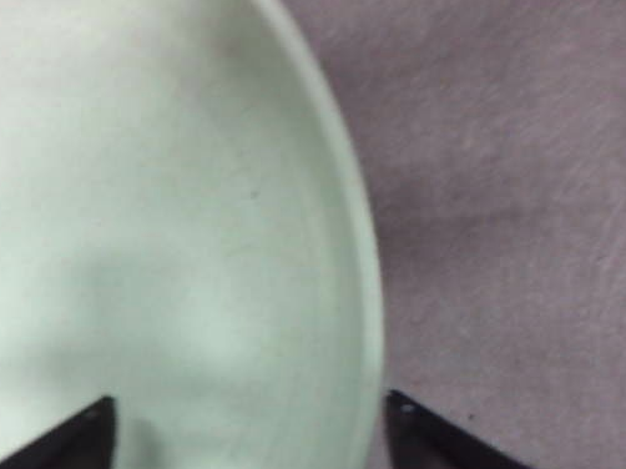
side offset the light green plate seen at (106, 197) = 37 mm to the left
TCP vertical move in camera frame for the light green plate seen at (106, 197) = Up
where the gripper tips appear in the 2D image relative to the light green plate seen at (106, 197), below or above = Below
